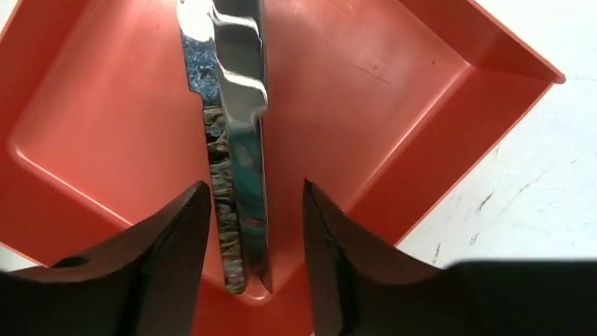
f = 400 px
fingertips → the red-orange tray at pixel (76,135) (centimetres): 12
